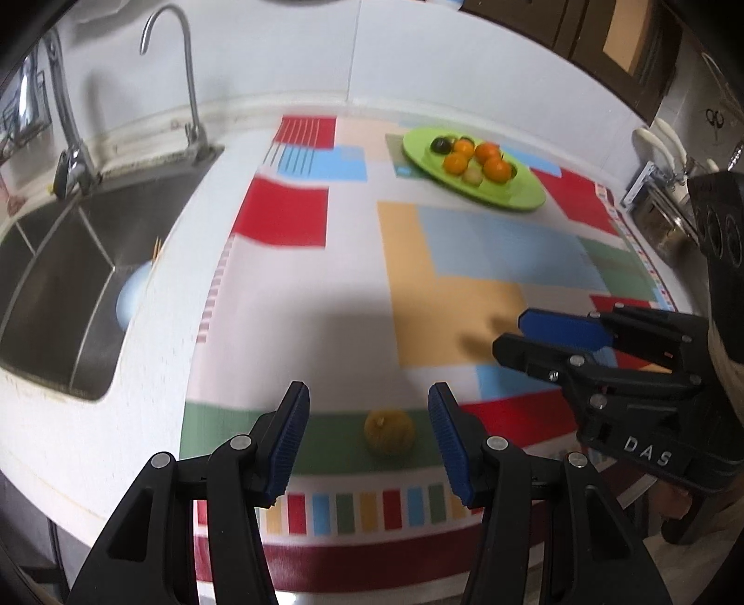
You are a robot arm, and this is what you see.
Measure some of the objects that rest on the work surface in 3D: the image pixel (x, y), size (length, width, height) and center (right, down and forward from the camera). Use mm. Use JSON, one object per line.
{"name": "round yellow-brown fruit", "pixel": [387, 432], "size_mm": [28, 24, 19], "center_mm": [9, 74, 148]}

